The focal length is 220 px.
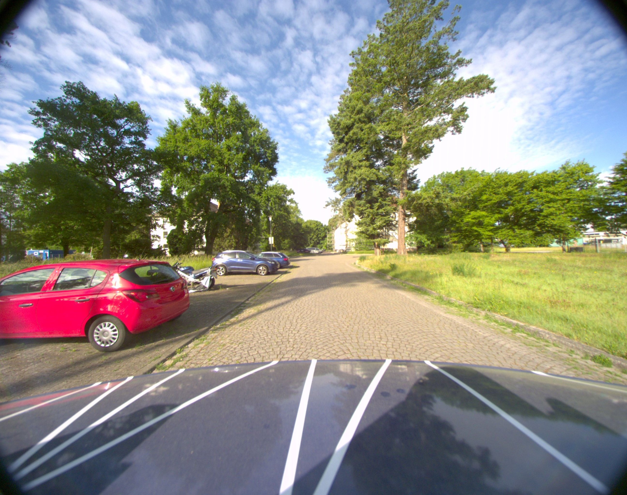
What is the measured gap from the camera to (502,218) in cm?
3042

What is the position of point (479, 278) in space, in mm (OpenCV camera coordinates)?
(6791, 1158, 9100)

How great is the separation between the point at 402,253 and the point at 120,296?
82.9ft

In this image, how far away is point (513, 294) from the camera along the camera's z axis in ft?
22.0

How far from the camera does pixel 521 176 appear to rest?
27376mm

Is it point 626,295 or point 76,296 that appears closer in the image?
point 76,296

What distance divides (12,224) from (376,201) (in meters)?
49.2

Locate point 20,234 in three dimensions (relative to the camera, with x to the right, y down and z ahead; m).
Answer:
(-41.53, -2.14, 31.07)

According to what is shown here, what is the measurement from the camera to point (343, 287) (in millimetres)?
9278

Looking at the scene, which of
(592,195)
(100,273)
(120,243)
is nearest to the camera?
(100,273)

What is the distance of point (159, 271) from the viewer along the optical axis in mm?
4648

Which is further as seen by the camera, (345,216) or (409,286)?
(345,216)

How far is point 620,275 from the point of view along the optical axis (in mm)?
9394

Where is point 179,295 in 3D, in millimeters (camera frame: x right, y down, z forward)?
(-2910, 990, 4729)

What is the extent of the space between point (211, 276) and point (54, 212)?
73.1 ft

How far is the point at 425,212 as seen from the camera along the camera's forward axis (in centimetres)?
2342

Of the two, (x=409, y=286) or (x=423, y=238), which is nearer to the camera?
(x=409, y=286)

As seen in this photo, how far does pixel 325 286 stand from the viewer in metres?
9.48

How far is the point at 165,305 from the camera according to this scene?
13.9 ft

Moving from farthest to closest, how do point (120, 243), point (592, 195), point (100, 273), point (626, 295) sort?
point (120, 243)
point (592, 195)
point (626, 295)
point (100, 273)

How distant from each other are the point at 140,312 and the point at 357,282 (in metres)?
8.52

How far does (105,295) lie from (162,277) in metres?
1.14

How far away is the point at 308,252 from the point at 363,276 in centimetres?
4109
